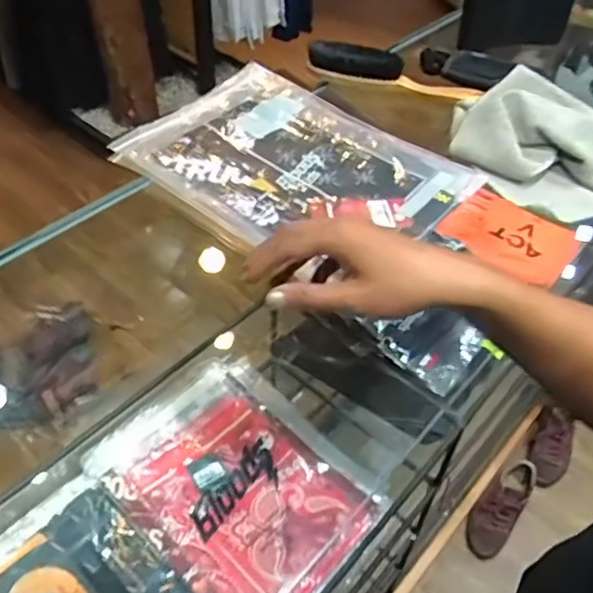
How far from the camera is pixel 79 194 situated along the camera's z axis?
246.8 cm

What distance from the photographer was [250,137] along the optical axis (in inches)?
26.69

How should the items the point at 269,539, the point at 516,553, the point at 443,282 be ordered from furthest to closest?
the point at 516,553 → the point at 269,539 → the point at 443,282

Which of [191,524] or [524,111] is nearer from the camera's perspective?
[524,111]

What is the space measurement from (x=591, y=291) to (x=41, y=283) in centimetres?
165.6

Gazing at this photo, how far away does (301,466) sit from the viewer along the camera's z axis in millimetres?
824

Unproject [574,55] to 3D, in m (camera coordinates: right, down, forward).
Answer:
(0.636, -0.551, 1.364)

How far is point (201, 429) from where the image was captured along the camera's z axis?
837 millimetres

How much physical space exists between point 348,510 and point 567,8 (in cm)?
74.0

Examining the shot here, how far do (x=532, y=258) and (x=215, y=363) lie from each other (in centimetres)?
65.0

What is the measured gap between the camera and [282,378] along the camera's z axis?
1083 millimetres

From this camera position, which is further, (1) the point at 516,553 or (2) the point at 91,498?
(1) the point at 516,553

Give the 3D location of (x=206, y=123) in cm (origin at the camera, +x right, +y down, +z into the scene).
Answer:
(-10.7, -20.7, 69.5)

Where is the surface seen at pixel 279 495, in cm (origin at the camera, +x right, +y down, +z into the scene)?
(-2.4, 26.3, 79.1)

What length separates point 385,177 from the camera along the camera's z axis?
0.63m

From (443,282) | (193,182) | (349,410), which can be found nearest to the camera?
(443,282)

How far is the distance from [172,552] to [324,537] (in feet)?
0.62

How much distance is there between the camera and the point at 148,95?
8.859 ft

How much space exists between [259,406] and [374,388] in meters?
0.35

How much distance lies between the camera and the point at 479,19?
2.666 ft

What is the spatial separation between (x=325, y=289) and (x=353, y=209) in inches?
7.24

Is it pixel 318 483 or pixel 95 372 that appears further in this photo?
pixel 95 372

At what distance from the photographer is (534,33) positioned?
2.786 ft
